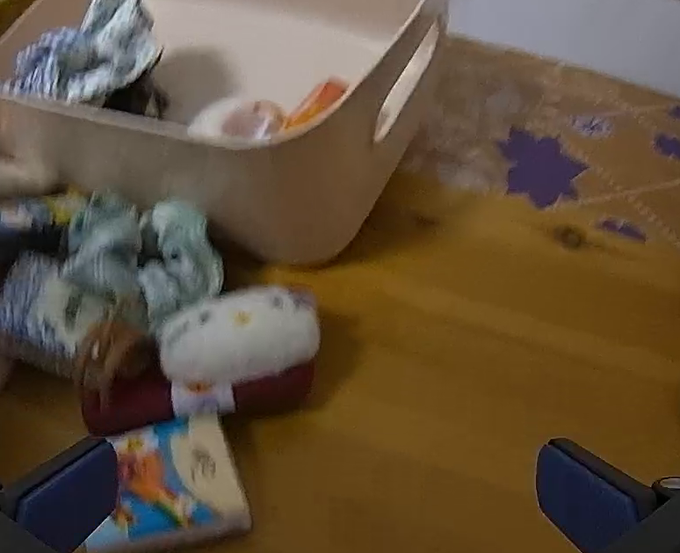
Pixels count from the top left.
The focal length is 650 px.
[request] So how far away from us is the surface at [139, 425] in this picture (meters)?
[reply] The depth is 0.260 meters.
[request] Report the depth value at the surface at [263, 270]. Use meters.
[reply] 0.346 meters from the camera.
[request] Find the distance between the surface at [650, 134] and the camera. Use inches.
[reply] Its depth is about 17.3 inches.
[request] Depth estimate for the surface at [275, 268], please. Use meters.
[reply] Estimated at 0.348 meters.
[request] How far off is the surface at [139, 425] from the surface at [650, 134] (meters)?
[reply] That's roughly 0.398 meters.
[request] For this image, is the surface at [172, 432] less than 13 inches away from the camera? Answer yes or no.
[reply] Yes.
